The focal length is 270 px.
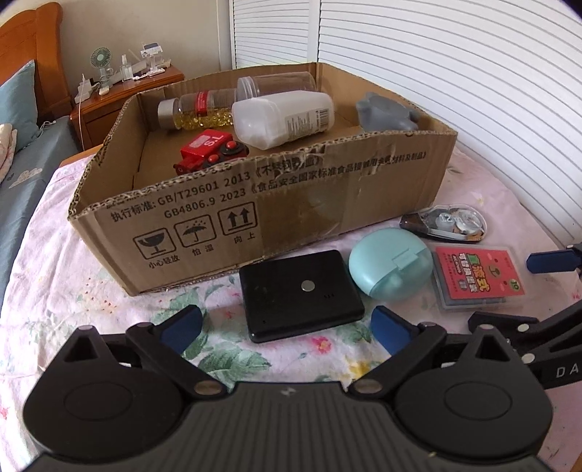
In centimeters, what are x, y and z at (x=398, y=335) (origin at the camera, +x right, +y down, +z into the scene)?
(4.8, 4.0, 10.6)

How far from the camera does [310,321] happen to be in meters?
0.144

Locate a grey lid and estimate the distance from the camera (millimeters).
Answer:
[387, 113], 151 millimeters

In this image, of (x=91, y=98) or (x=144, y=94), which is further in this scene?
(x=91, y=98)

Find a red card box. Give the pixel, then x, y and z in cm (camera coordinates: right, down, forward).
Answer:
(478, 278), at (13.4, 2.4, 15.7)

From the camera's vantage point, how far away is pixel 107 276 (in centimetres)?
16.9

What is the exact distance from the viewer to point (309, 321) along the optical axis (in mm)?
145

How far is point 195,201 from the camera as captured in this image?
0.407 ft

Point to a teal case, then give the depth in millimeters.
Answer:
[389, 267], 153 millimeters

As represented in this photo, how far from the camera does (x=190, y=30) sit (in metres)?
0.973

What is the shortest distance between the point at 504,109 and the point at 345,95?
0.285m

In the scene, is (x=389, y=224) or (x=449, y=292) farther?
(x=389, y=224)

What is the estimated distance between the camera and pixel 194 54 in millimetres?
1080

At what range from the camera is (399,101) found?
20.3 centimetres

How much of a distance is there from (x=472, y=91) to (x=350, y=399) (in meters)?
0.505

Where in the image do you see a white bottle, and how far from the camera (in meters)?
[284, 118], 0.216 meters

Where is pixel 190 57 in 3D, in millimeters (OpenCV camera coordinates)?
(-505, -949, 1081)

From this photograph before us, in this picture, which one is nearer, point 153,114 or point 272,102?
point 272,102

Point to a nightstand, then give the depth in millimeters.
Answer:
(127, 91), 750 millimeters

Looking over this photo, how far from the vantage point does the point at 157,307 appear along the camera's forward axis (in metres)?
0.154

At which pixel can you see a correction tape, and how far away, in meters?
[449,222], 0.192 meters

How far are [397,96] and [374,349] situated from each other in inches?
8.17

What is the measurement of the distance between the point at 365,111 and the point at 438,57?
38.9 centimetres
